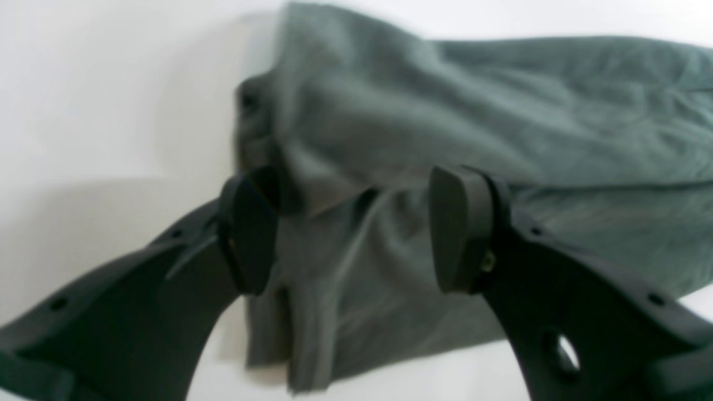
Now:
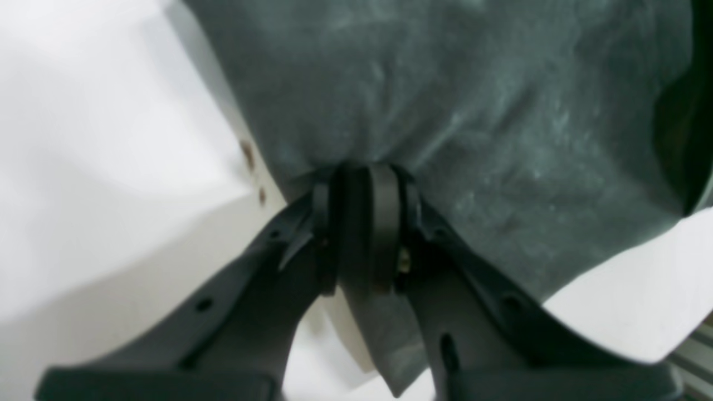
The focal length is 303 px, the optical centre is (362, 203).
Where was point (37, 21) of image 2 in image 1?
[477, 24]
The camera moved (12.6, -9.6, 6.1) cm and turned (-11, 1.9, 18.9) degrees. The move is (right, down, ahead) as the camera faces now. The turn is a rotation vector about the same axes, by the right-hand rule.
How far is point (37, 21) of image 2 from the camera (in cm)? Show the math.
In image 1: (477, 24)
Lens distortion: too large to triangulate
Depth ~ 9.6 cm
